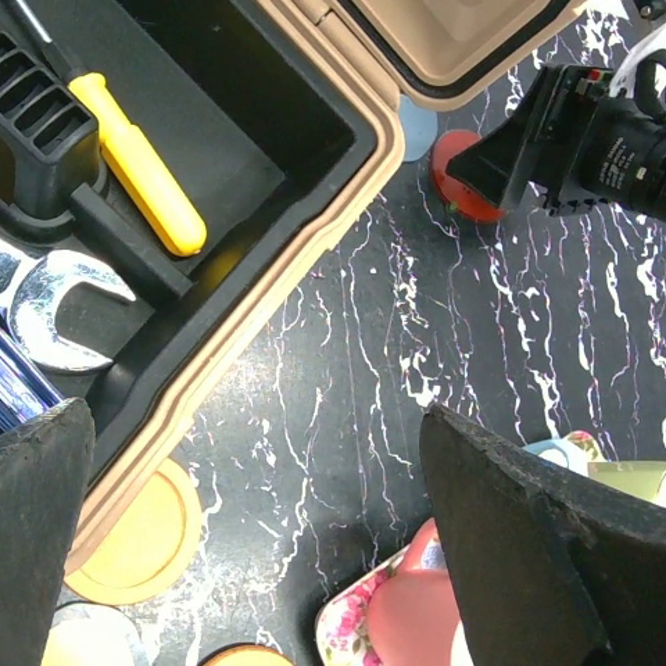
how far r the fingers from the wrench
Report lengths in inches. 4.7
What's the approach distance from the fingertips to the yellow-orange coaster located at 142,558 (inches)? 1.7
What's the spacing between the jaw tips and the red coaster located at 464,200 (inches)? 16.2
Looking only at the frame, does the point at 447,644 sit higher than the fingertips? no
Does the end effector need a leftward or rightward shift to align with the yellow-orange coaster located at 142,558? left
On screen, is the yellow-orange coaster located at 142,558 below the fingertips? yes
